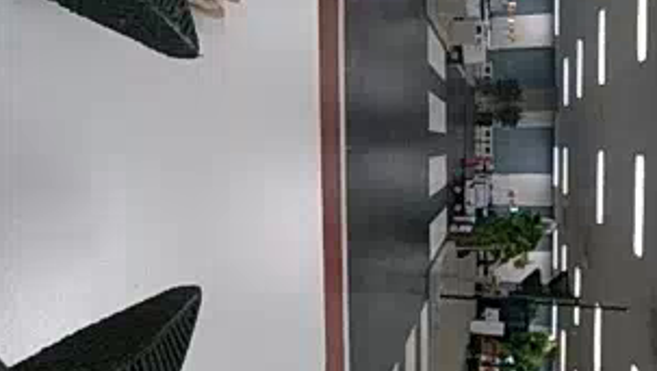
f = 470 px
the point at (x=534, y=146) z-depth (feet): 45
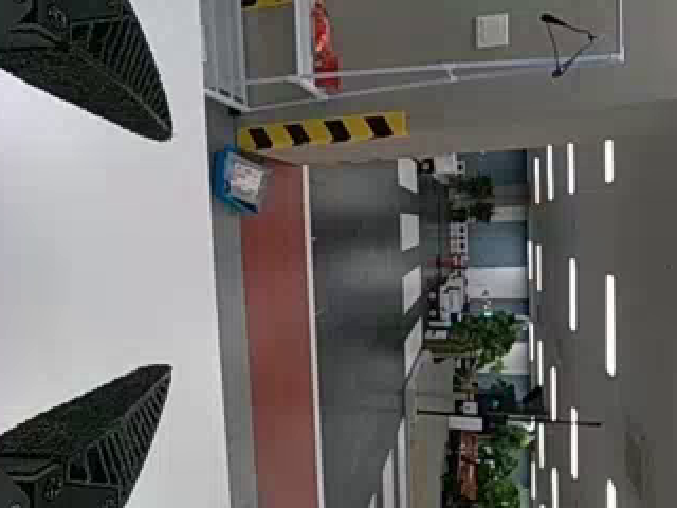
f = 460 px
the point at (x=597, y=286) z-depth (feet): 21
